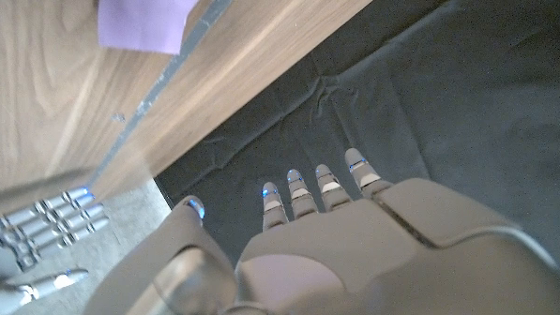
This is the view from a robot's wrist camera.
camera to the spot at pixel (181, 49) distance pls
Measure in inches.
9.1 in, roughly.
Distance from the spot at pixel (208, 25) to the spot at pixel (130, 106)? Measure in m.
0.154 m
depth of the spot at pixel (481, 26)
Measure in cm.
Depth: 28.6 cm.
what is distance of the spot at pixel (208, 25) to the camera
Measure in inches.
About 8.7 in.
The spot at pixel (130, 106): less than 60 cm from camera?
Yep.
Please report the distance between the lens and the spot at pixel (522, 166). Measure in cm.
Its depth is about 29.3 cm.
